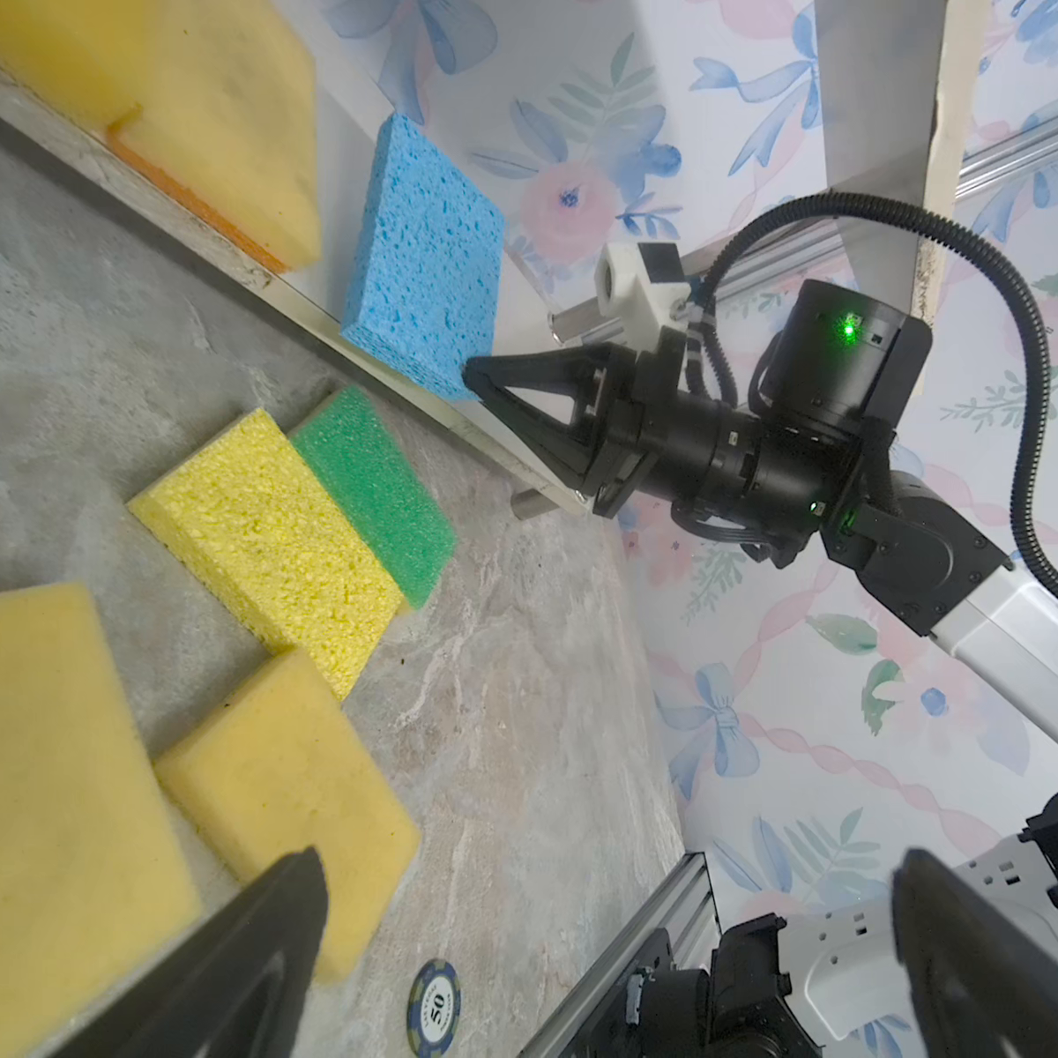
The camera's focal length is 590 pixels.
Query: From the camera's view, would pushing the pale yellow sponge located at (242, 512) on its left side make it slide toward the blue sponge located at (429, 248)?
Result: Yes.
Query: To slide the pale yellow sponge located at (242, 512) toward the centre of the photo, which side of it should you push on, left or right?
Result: Left.
